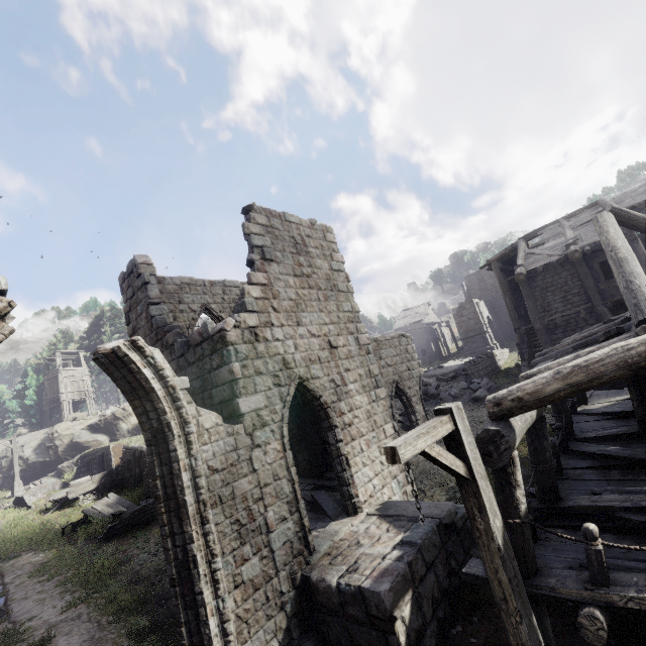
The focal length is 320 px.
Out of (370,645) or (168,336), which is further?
(168,336)

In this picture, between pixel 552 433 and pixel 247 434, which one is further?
pixel 552 433

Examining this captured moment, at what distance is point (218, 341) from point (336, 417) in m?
4.13

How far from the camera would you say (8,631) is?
8.82 metres

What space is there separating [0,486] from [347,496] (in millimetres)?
38995

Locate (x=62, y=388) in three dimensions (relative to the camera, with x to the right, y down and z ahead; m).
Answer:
(-30.37, 7.58, 37.59)

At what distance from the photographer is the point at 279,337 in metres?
9.04

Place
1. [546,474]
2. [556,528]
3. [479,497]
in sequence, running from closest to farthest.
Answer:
[479,497] → [556,528] → [546,474]

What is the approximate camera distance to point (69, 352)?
40.3 metres

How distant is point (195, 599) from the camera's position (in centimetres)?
564

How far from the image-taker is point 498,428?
4.91 metres

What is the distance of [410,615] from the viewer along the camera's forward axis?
5.88m

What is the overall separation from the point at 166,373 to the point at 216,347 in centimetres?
186

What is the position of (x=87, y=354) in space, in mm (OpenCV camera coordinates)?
(-34797, 4694, 47688)

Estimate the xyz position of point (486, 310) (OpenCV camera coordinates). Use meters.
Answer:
(19.46, -1.51, 38.56)

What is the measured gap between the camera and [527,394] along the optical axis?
495cm

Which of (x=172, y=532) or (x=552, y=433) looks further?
(x=552, y=433)

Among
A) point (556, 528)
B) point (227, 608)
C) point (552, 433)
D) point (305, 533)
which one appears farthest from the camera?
point (552, 433)

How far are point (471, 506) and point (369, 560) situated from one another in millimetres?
3846

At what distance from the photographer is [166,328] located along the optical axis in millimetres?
9914

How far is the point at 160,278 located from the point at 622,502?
14.9m

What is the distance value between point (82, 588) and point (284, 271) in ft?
39.4

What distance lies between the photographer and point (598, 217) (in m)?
9.20
